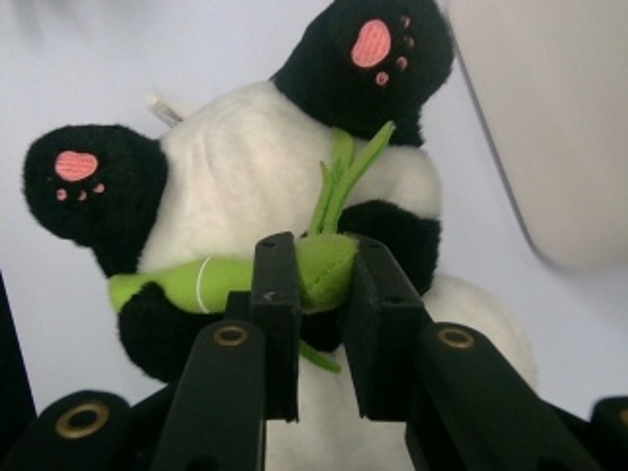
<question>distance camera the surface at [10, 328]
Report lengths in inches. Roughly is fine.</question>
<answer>13 inches</answer>
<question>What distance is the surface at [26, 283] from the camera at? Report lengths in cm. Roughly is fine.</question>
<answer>26 centimeters</answer>
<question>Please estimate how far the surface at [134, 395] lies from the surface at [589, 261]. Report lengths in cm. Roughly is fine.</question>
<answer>29 centimeters</answer>
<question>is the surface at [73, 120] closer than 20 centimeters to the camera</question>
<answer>No</answer>
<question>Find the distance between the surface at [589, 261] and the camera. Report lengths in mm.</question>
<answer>278 millimeters</answer>
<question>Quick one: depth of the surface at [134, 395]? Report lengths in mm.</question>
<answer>248 millimeters</answer>
